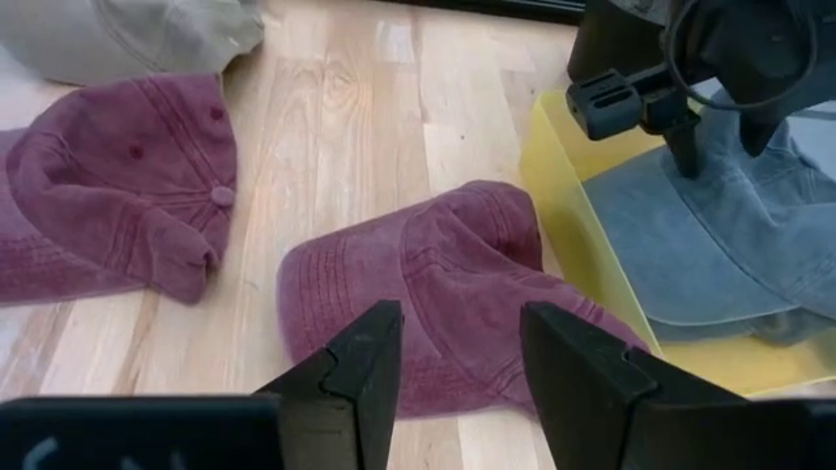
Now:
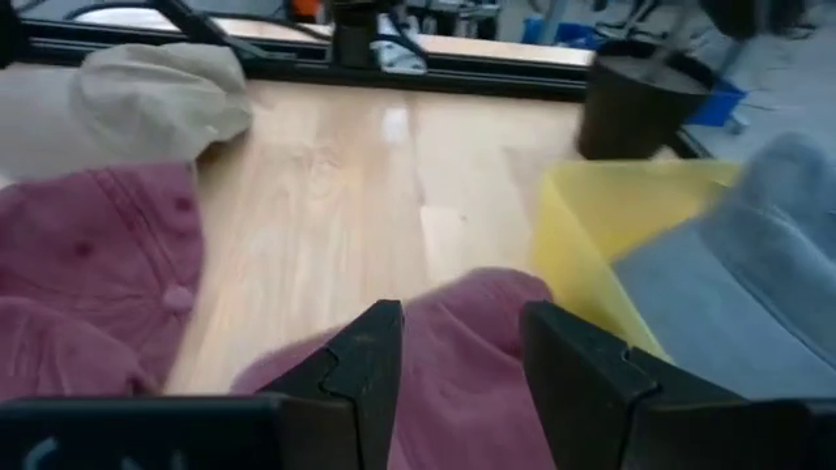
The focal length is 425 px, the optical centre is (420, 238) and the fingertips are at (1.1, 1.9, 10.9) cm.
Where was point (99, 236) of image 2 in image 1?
[148, 141]
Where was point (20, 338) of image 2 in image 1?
[118, 220]
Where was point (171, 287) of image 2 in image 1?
[215, 186]
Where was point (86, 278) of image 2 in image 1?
[142, 177]
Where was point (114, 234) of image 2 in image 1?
[160, 139]
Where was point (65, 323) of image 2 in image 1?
[152, 209]
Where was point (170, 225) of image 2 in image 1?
[207, 132]
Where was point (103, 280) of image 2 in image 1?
[156, 178]
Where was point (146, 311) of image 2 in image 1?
[198, 205]
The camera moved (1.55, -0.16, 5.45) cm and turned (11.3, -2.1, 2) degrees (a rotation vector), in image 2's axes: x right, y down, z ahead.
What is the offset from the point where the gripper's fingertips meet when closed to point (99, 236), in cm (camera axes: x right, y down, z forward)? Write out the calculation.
Match in image 1: (148, 141)
Lens distortion: small
With the camera's turn undone = (148, 141) rotated by (-11.3, 2.1, -2) degrees = (174, 236)
Parallax in x = 174 - 99 = 75 px
Pixels from centre = 174 - 420 = -246 px
Depth = (focal length × move right - pixels from centre × move ahead) / parallax = (425 × 1.55 - (-246) × 5.45) / 75 = (658.75 - (-1340.7)) / 75 = 1999.45 / 75 = 26.7 cm
Right of the camera ≈ -20.4 cm
Down from the camera ≈ -0.1 cm
From the fingertips = (right, down, depth) - fingertips = (-20.4, -0.1, 26.7) - (1.1, 1.9, 10.9) = (-21.5, -2.0, 15.8) cm
If I closed now, would that point be between the fingertips? no
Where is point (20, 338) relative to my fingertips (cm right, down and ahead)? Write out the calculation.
Match in image 1: (118, 220)
Lens distortion: small
With the camera's turn undone = (118, 220) rotated by (-11.3, 2.1, -2) degrees = (138, 314)
Parallax in x = 138 - 20 = 118 px
Pixels from centre = 138 - 420 = -282 px
Depth = (focal length × move right - pixels from centre × move ahead) / parallax = (425 × 1.55 - (-282) × 5.45) / 118 = (658.75 - (-1536.9)) / 118 = 2195.65 / 118 = 18.6 cm
Right of the camera ≈ -17.8 cm
Down from the camera ≈ 4.4 cm
From the fingertips = (right, down, depth) - fingertips = (-17.8, 4.4, 18.6) - (1.1, 1.9, 10.9) = (-18.9, 2.5, 7.7) cm
If I closed now, would that point be between the fingertips? no
